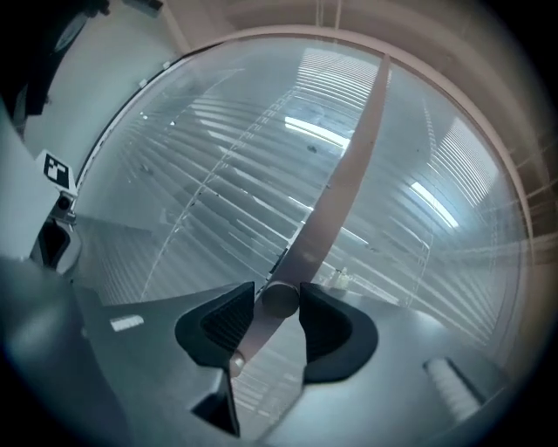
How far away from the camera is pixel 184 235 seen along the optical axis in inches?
7.16

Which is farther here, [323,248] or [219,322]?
[323,248]

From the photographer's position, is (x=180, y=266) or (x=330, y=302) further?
(x=180, y=266)

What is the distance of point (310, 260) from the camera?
114 mm

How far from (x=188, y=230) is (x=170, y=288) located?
0.100 meters

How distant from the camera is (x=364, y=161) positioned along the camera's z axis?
0.130m

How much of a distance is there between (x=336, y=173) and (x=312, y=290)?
12.0 cm

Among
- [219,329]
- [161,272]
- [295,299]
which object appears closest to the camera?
[219,329]

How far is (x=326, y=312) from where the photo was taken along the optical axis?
0.061 metres

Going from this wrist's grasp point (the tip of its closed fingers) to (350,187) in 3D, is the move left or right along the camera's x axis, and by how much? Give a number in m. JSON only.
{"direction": "right", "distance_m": 0.083}

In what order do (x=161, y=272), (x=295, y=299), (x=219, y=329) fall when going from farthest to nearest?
(x=161, y=272) > (x=295, y=299) > (x=219, y=329)

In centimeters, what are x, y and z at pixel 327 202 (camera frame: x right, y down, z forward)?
(5.0, -2.0, 12.7)

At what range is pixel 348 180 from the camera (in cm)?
12.9

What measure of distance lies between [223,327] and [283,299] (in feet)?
0.168

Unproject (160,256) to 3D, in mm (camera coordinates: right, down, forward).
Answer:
(-192, 55, 171)

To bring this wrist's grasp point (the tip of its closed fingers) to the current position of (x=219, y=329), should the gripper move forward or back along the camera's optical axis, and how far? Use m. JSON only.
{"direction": "back", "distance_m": 0.048}

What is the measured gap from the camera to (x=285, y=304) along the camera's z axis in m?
0.097

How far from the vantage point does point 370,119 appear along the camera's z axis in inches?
5.74

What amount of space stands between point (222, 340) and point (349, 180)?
0.567 ft

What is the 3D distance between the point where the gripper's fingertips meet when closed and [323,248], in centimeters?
5.8

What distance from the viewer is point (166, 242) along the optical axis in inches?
7.00

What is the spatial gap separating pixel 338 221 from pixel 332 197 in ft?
0.084

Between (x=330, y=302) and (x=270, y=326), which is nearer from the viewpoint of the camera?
(x=330, y=302)

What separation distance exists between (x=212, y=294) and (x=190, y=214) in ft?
0.549

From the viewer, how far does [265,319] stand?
0.100 m

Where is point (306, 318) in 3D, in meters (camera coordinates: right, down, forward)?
(0.019, 0.065, 0.078)

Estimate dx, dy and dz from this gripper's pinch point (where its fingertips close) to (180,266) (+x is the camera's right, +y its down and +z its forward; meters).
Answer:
(-0.142, 0.014, 0.064)
